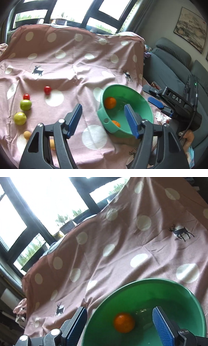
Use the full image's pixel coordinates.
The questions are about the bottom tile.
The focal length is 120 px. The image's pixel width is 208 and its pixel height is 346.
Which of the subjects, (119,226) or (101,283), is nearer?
(101,283)

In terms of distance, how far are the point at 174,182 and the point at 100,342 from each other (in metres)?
0.617

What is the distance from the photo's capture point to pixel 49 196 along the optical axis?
1.070 m

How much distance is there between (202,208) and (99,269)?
0.512 m

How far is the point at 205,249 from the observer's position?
260mm

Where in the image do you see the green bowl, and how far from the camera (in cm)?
[189, 293], 12.8 cm

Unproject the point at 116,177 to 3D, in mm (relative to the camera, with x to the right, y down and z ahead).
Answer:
(94, -908, 1046)

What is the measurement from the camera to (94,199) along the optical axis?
115.4cm

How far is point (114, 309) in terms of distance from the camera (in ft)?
0.761

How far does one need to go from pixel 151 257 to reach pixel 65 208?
1181mm

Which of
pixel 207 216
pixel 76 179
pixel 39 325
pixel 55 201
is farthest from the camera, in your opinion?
pixel 55 201

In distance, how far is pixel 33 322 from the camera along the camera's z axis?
20.84 inches

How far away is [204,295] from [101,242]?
47.7 centimetres

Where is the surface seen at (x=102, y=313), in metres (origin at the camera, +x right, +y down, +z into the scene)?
(-0.005, 0.104, 0.225)

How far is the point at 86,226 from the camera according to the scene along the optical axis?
2.036 feet

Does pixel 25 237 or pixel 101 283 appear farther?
pixel 25 237

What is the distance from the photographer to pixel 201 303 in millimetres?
165

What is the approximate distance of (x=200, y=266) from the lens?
0.226 m
